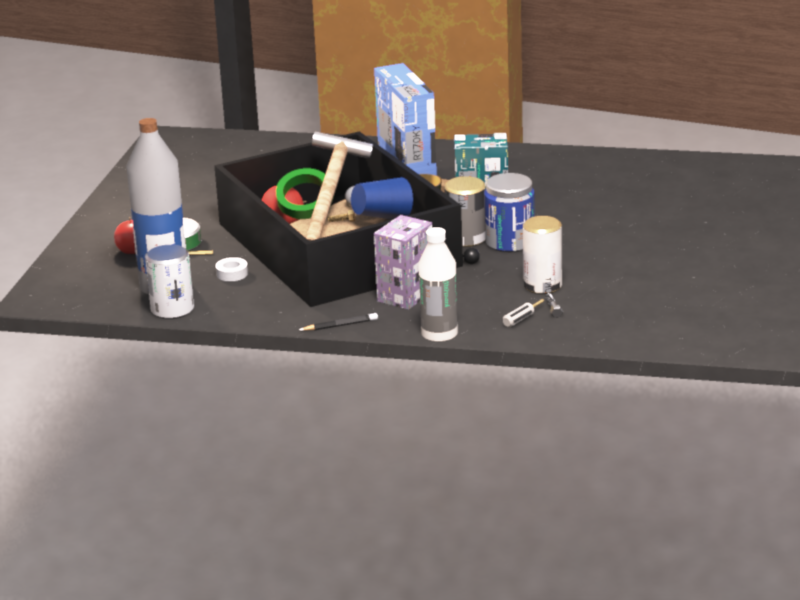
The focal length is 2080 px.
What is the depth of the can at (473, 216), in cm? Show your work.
Physical size: about 12.1 cm
Edges: (461, 177), (482, 241)
Size in pixels = sqrt((482 - 461)^2 + (241 - 177)^2) = 67 px
Distance from the camera = focal length * physical size / size in pixels = 2080 * 12.1 / 67 = 375.6 cm
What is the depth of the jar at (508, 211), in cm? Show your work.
Physical size: about 14.0 cm
Edges: (508, 173), (510, 251)
Size in pixels = sqrt((510 - 508)^2 + (251 - 173)^2) = 78 px
Distance from the camera = focal length * physical size / size in pixels = 2080 * 14.0 / 78 = 373.3 cm
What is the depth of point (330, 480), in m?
4.758
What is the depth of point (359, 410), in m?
5.036
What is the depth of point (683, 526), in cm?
453.2
